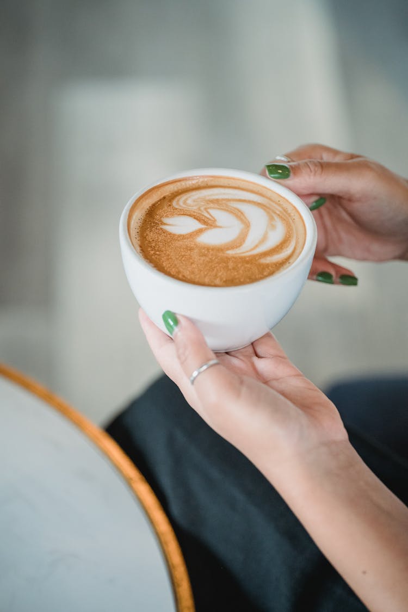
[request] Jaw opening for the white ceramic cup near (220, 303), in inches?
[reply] 4.1
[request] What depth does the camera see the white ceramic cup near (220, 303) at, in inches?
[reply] 17.8
